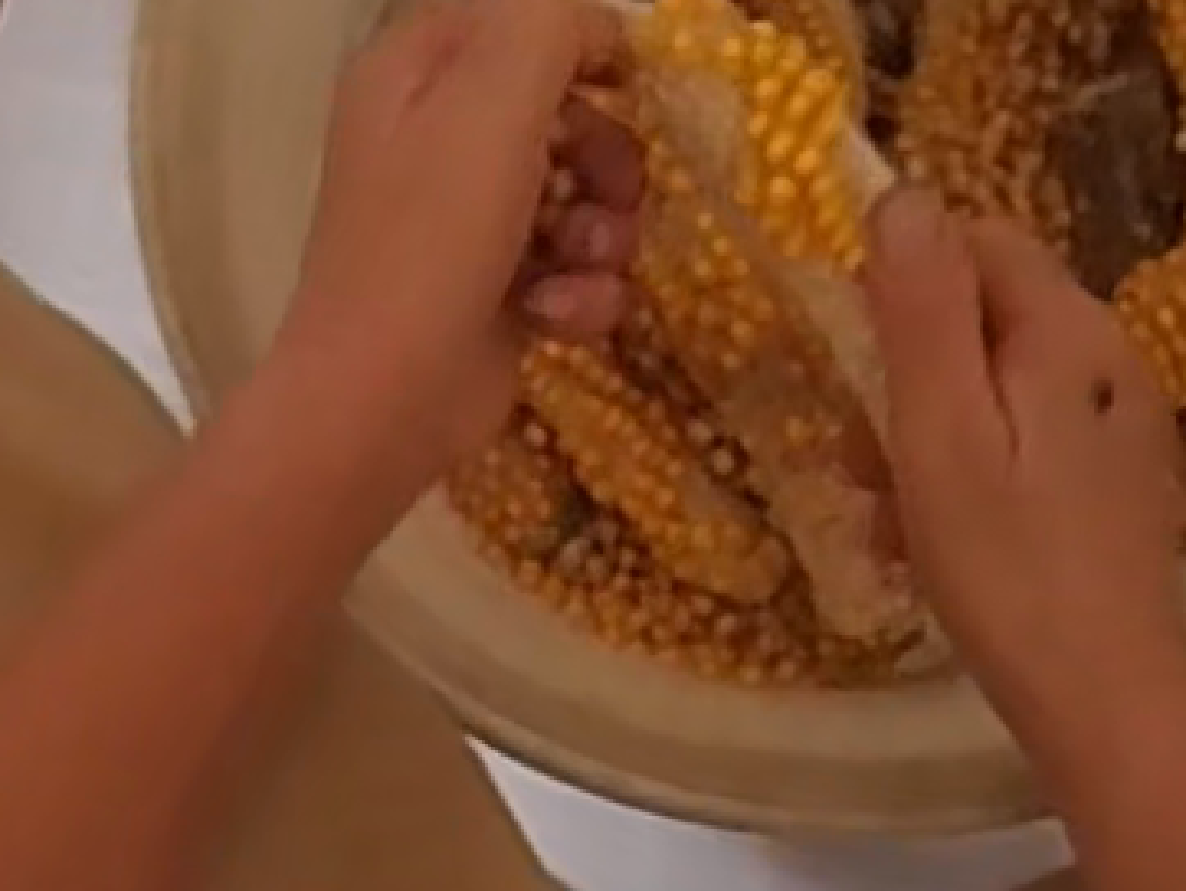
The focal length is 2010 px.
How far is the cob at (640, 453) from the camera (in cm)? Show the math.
Endpoints: (528, 350), (782, 590)
Actual span ≈ 10.0 cm
Span in the image = sqrt((782 - 528)^2 + (590 - 350)^2) = 349 px
Distance from the camera = focal length * actual span / span in the image = 2010 * 10.0 / 349 = 57.6 cm
